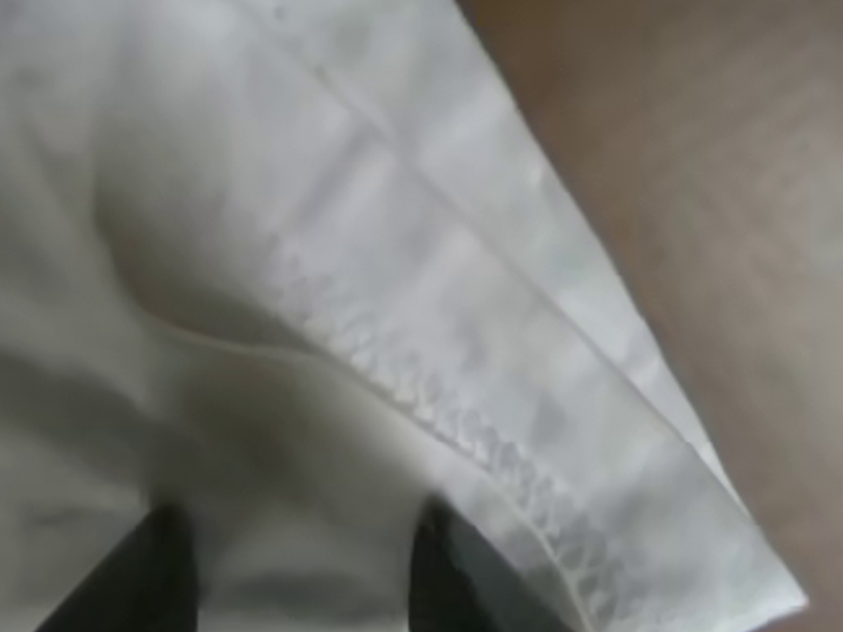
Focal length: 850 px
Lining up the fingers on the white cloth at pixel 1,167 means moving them 1 inch left and 2 inches up.
